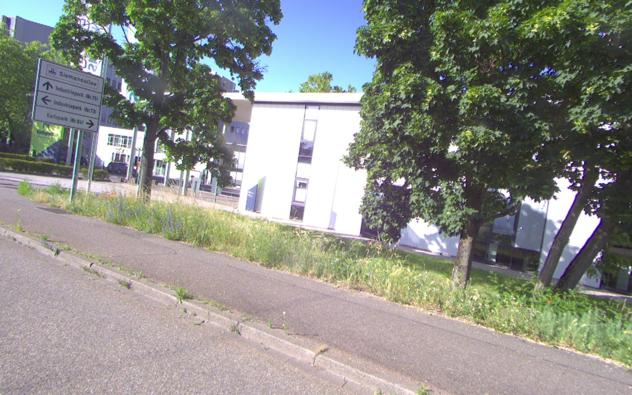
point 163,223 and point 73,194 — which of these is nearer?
point 163,223

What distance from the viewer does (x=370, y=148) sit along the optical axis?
9.83 m

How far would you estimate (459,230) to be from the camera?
822 centimetres

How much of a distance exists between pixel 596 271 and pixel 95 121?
1511 centimetres

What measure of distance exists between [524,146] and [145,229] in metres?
8.38

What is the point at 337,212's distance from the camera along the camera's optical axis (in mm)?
24025

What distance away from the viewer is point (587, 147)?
606 cm

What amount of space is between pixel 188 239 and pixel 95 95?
283 inches

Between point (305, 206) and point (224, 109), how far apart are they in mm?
12534

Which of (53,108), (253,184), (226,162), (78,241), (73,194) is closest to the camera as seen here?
(78,241)

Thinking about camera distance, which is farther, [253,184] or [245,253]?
[253,184]

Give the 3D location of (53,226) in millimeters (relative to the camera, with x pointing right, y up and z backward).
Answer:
(-5837, -610, -8592)

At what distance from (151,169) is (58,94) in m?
4.26

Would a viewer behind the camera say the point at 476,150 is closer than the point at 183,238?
Yes

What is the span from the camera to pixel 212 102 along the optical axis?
13677 millimetres

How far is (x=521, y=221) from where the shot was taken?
18440 millimetres

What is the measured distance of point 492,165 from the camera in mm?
6615

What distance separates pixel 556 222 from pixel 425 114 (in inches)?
609

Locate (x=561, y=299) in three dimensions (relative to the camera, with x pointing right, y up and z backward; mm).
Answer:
(4974, -1976, -7586)

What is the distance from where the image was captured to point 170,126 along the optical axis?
15.8 m

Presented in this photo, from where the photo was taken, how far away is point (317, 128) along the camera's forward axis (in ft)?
82.5

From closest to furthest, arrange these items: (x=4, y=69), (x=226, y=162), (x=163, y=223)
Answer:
1. (x=163, y=223)
2. (x=226, y=162)
3. (x=4, y=69)

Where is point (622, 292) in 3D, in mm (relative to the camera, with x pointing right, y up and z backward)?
(13279, -3976, -16199)
